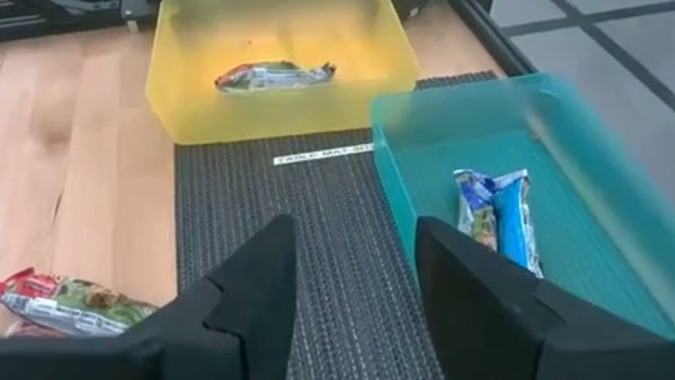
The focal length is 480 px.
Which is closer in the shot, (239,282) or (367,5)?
(239,282)

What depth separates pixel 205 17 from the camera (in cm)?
55.7

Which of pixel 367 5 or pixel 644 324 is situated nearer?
pixel 644 324

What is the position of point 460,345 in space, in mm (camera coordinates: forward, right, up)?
(85, 21, -26)

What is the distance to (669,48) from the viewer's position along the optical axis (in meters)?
2.07

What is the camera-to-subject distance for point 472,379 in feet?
0.27

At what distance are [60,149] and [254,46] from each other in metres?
0.25

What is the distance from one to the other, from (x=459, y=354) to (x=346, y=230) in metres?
0.33

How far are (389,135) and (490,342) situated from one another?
385mm

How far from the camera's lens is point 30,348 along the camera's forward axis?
0.109 ft

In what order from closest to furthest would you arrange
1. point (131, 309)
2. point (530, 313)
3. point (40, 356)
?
point (40, 356) → point (530, 313) → point (131, 309)

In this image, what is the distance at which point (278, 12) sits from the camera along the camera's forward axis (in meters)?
0.57

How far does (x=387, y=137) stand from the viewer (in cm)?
45.1

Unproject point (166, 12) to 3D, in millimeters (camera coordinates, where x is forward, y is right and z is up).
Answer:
(522, -193, 200)

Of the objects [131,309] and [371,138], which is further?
[371,138]

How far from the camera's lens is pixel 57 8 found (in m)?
0.57

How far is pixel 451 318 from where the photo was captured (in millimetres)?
88

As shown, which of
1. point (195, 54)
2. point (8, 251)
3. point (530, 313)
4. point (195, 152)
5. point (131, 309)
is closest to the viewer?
point (530, 313)

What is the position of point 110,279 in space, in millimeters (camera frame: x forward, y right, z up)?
(376, -180, -71)

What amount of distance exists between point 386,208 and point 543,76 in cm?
19.6

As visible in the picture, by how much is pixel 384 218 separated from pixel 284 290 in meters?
0.34

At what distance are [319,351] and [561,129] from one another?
0.30 m

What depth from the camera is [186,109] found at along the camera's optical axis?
0.43 m
